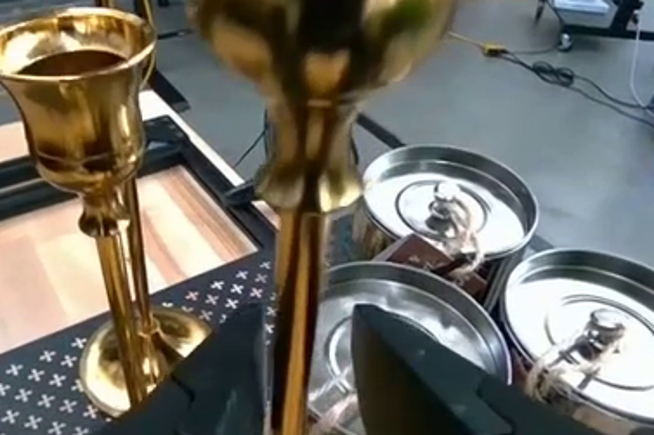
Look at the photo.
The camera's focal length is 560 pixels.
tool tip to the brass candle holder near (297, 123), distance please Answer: 5 centimetres.
